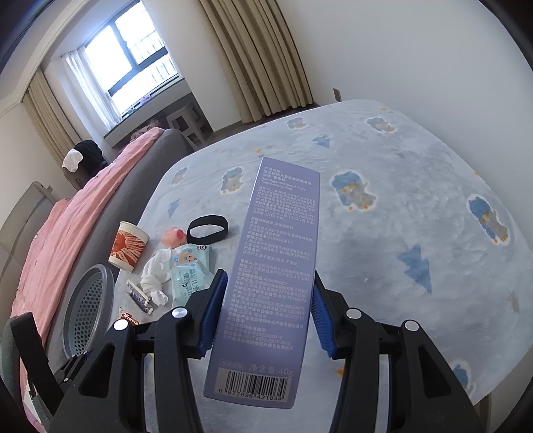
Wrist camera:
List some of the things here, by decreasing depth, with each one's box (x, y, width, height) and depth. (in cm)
plastic stool: [167, 104, 39, 40]; 193.3 cm
orange paper cup: [109, 221, 40, 52]; 31.3 cm
pink plastic toy: [162, 227, 25, 21]; 30.0 cm
black ring: [186, 215, 43, 30]; 28.4 cm
white crumpled tissue: [140, 248, 31, 57]; 27.0 cm
light blue wipes packet: [170, 244, 44, 64]; 23.7 cm

